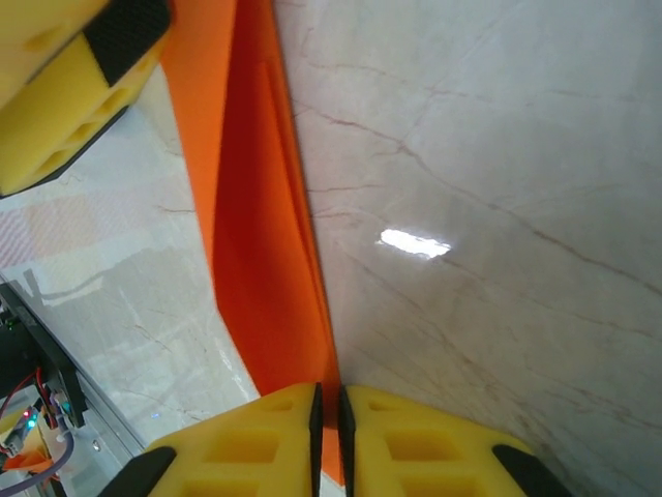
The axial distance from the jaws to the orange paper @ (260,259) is 0.016 m.
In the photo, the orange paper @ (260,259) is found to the left of the gripper.
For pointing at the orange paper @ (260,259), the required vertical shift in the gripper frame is up.
